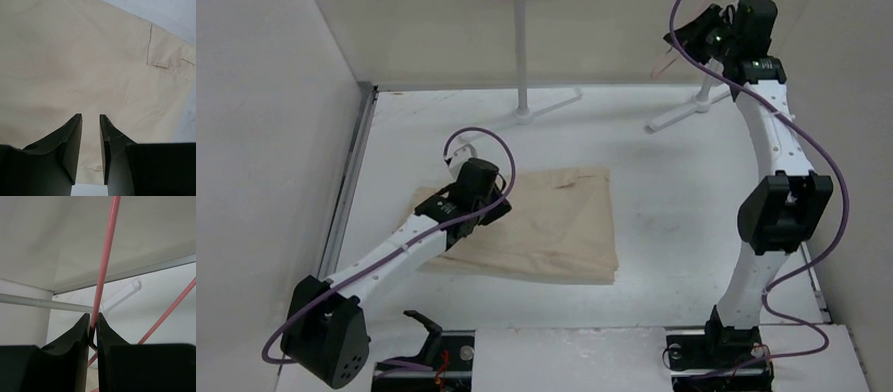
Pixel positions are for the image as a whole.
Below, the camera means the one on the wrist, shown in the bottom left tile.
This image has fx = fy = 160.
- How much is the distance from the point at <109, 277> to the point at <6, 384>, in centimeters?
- 60.1 cm.
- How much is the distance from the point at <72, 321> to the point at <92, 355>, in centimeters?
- 70.9 cm.
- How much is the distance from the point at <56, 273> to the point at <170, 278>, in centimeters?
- 43.1 cm.
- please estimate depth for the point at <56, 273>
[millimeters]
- 661 mm.
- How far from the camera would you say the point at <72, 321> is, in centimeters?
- 73.3 cm.
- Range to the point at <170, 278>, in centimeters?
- 43.7 cm.
